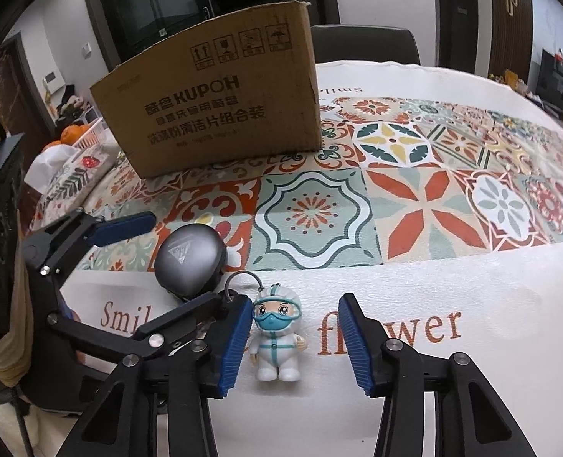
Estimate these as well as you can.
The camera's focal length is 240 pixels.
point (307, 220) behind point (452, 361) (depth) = 4.7 inches
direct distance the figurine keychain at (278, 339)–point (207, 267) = 2.4 inches
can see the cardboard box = Yes
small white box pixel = Not in frame
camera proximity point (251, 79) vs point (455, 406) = Point (455, 406)
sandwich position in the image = Not in the image
